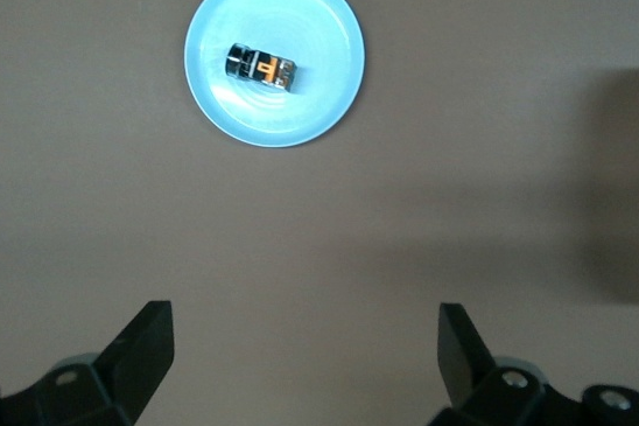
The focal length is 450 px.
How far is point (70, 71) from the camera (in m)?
0.485
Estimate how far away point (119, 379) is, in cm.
11.6
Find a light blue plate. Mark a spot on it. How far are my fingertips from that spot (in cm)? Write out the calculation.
Where the fingertips would meet: pixel (305, 327), depth ≈ 16.4 cm
Light blue plate: pixel (276, 11), depth ≈ 47.7 cm
Ahead = object depth - fingertip depth = 47.7 - 16.4 = 31.3 cm
Right of the fingertips ≈ -5.0 cm
Down from the fingertips ≈ -21.6 cm
Straight-line distance = √(ahead² + right² + down²) = √(31.3² + (-5.0)² + (-21.6)²) = 38.4 cm
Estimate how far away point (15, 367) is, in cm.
49.9
